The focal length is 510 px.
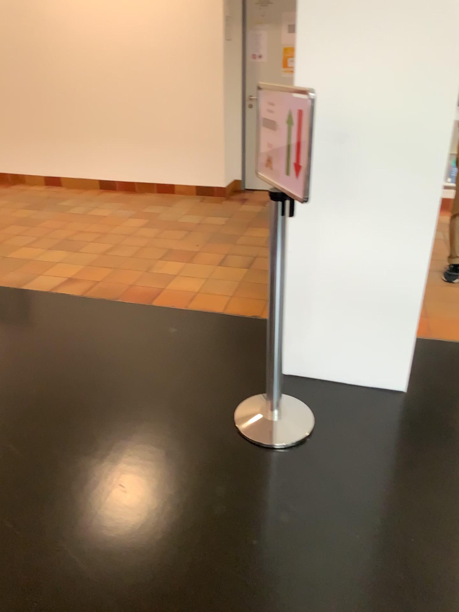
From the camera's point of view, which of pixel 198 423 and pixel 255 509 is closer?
pixel 255 509

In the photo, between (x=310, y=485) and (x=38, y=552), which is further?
(x=310, y=485)

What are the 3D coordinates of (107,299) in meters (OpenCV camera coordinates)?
(-0.81, 0.00, 3.39)

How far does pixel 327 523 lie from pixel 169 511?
1.83 feet

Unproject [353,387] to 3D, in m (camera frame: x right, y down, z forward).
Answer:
(0.61, 0.43, 2.48)

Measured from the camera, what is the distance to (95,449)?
2.10 meters

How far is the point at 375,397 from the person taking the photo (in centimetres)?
241

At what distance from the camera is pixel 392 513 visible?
1.79 meters

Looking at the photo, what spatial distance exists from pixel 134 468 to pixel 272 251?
3.32ft

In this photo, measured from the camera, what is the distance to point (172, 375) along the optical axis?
8.48ft

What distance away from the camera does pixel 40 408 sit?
7.65 feet

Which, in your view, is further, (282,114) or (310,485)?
(310,485)

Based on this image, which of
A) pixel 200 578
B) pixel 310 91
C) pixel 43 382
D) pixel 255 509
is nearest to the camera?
pixel 200 578

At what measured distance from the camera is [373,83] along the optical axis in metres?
1.90

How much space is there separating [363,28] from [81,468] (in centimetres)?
197

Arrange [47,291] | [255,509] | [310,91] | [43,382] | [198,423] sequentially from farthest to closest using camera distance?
[47,291], [43,382], [198,423], [310,91], [255,509]

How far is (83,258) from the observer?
405 cm

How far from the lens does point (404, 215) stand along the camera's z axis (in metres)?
2.08

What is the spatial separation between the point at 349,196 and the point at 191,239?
2.45 meters

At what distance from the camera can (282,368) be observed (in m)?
2.41

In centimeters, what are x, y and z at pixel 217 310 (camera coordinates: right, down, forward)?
(-7, 7, 321)

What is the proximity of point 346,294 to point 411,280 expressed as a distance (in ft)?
0.93

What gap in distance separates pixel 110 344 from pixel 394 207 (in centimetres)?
169
